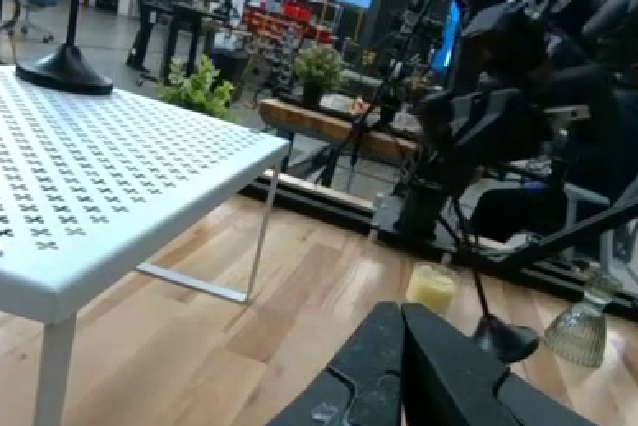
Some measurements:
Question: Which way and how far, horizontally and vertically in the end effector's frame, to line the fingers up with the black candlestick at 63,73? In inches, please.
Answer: 9.0 to the left / 1.6 up

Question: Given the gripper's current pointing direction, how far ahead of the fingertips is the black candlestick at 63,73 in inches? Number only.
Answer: 12.7

